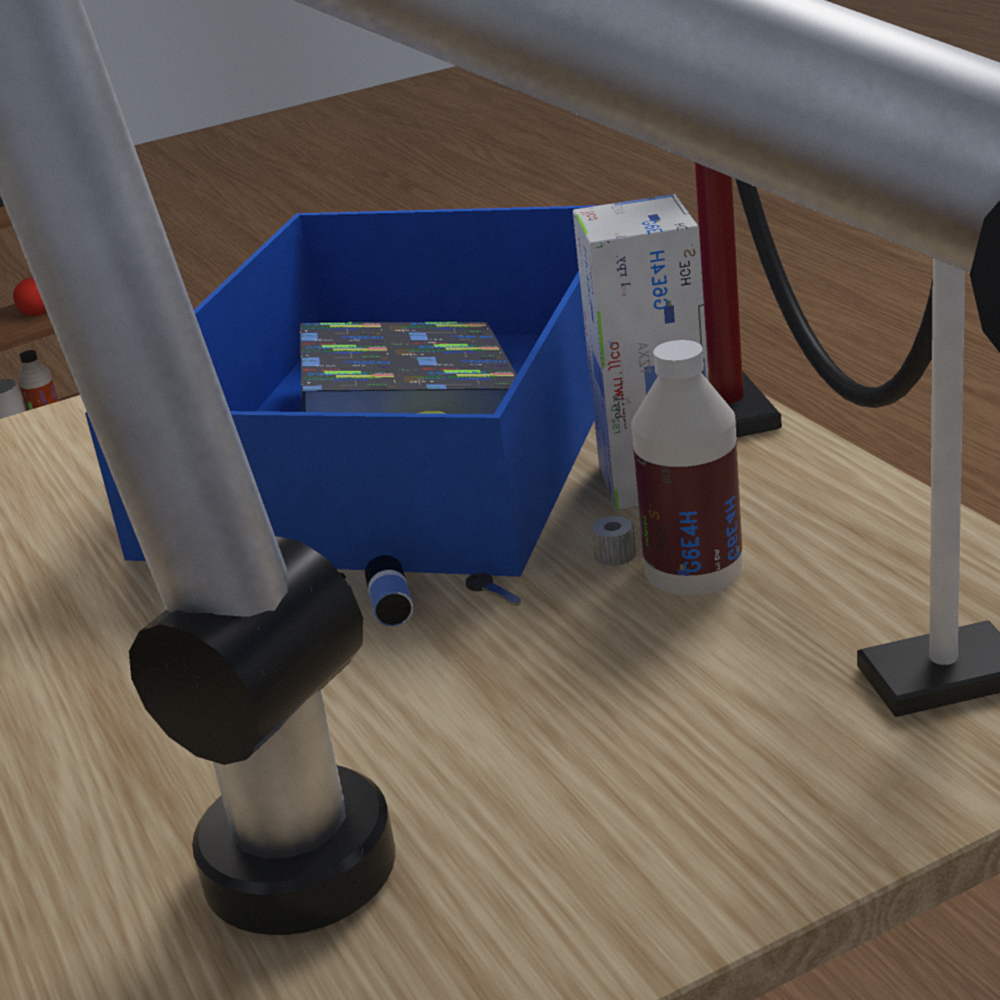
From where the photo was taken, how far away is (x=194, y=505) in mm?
730

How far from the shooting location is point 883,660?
936 millimetres

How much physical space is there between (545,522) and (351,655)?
14.43 inches

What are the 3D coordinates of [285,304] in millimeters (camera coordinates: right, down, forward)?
(-189, -172, 1425)

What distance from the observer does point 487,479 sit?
1062 mm

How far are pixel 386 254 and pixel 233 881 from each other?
2.487 ft

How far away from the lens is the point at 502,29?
517mm

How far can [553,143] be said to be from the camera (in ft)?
16.406

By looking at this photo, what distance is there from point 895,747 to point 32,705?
53.2 centimetres

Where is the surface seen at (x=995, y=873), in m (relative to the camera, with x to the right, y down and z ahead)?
(0.255, 0.192, 0.833)

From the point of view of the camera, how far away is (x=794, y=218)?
416.8 centimetres

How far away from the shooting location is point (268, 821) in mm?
806

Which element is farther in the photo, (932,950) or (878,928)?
(932,950)

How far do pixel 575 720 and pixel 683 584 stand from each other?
14.5 cm

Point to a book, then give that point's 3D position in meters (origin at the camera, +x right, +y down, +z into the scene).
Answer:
(402, 368), at (-0.074, -0.100, 1.235)

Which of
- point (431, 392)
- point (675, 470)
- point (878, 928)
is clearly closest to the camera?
point (878, 928)

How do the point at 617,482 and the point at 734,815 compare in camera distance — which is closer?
the point at 734,815

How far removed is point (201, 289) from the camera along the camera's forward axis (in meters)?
4.235

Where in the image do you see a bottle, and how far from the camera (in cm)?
(687, 477), 100.6 cm
